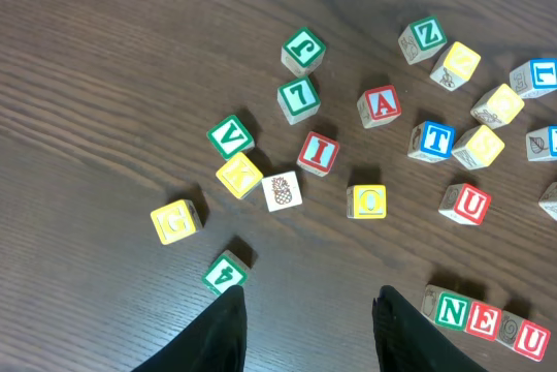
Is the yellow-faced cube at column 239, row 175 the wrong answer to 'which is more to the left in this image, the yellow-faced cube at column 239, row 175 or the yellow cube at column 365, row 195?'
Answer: no
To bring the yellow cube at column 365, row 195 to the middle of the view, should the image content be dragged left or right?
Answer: left
